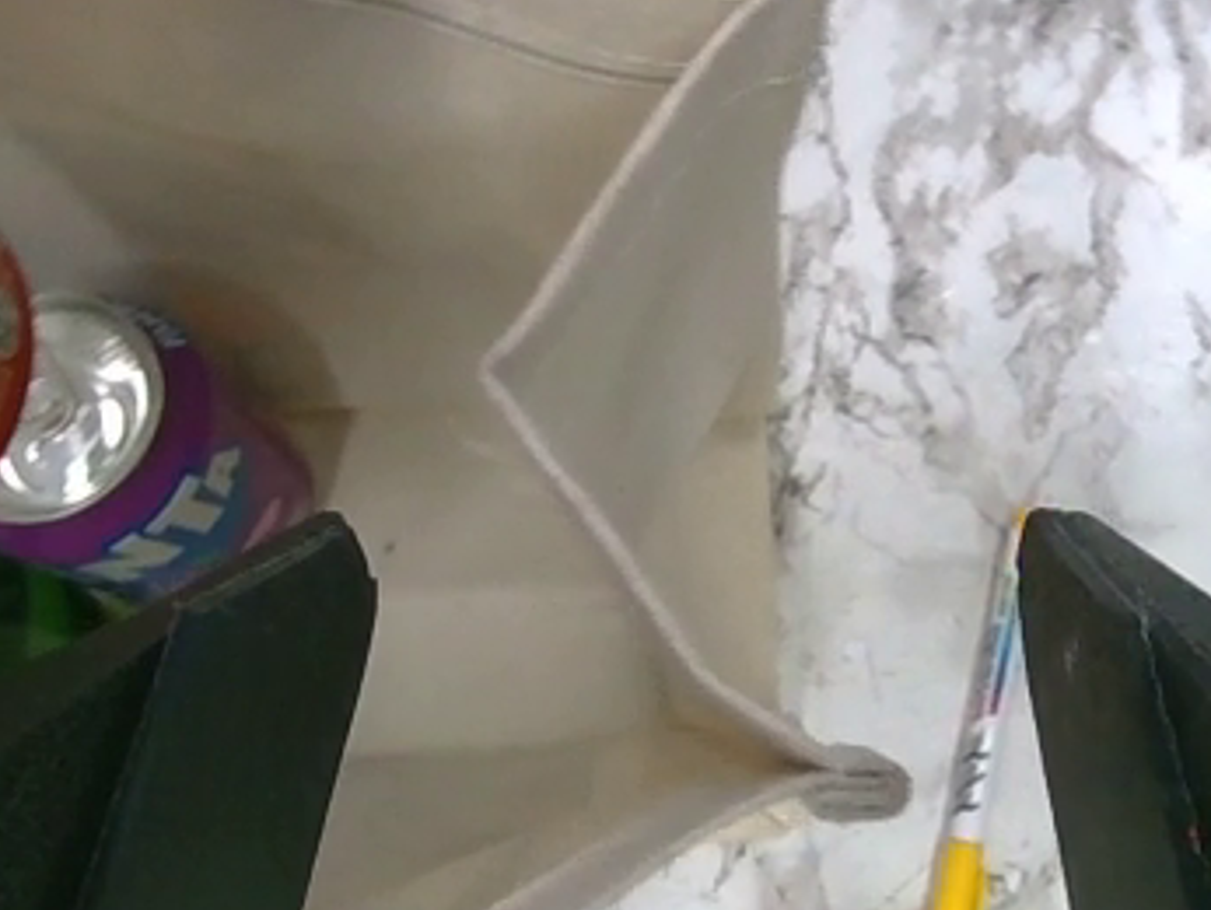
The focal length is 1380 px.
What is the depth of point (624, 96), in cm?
21.7
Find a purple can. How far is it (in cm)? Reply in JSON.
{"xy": [134, 477], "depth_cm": 30.8}
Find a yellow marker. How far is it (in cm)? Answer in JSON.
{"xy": [960, 880], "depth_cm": 38.6}
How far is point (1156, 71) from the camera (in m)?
0.478
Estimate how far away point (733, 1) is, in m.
0.193
